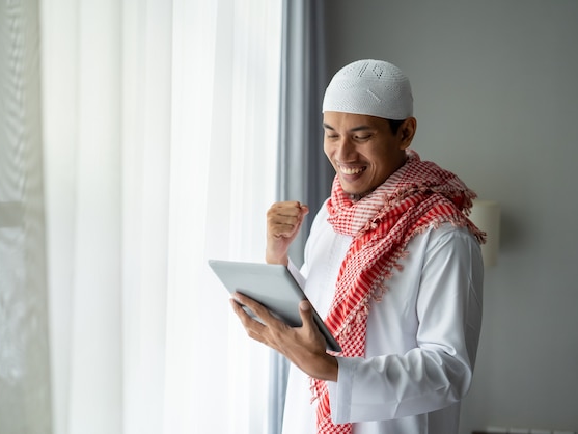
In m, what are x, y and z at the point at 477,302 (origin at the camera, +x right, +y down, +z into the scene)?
(0.41, 0.19, 1.32)

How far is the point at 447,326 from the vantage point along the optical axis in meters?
1.24

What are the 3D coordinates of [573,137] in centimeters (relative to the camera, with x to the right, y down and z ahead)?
(140, -39, 298)

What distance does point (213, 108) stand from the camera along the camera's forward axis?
1700 millimetres

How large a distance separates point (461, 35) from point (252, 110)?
1.50 meters

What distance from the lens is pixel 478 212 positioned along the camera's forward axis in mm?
2789

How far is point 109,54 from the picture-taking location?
1126 mm

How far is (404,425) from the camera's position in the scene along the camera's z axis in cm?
138

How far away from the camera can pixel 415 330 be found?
4.50 feet

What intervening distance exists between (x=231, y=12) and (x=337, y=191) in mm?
662

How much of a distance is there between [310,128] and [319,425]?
4.90ft

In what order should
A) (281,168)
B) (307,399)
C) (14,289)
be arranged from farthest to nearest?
1. (281,168)
2. (307,399)
3. (14,289)

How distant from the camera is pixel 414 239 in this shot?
4.47 feet

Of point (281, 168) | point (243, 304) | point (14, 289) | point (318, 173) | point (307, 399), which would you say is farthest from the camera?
point (318, 173)

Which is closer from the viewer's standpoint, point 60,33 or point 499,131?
point 60,33

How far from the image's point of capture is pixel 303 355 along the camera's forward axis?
1185 millimetres

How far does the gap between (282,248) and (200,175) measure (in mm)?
291

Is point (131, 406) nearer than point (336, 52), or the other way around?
point (131, 406)

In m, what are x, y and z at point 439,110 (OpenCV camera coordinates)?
(0.77, -0.55, 3.12)

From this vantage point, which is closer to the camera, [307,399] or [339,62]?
[307,399]

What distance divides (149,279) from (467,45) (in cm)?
236

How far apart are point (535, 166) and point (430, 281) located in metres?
2.01

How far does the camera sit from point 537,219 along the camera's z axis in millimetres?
3045
